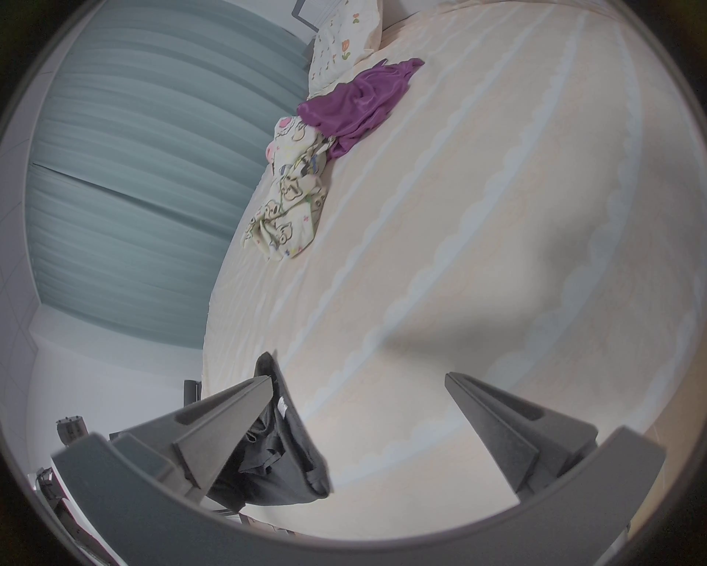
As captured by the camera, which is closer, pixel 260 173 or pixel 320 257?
pixel 320 257

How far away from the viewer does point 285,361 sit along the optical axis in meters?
0.235

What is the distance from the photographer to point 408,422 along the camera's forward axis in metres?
0.106

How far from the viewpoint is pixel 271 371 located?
0.247m

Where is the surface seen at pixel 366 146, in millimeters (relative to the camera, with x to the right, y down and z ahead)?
(19, -193, 233)

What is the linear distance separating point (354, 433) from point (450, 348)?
10.6 cm

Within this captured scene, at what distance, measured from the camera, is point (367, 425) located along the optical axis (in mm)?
127

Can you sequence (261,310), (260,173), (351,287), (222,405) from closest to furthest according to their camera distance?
1. (222,405)
2. (351,287)
3. (261,310)
4. (260,173)

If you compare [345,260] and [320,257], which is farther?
[320,257]

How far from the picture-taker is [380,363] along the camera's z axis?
0.446 ft

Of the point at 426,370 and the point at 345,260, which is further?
the point at 345,260

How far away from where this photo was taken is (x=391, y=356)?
0.131m

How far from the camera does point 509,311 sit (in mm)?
85

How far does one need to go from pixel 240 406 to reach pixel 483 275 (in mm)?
140

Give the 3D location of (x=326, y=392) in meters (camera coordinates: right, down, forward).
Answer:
(-0.026, 0.105, 0.169)

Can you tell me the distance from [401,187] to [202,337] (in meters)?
2.722

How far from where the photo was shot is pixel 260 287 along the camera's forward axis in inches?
15.12

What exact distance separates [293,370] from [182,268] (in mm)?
1903

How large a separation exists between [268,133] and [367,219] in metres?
1.487

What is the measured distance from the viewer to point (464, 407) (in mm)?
68

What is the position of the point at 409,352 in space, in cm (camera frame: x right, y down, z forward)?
(3.9, 4.7, 12.3)

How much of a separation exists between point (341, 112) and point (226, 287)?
83.3 cm

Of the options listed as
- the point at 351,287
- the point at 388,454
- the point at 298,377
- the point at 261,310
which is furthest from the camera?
the point at 261,310
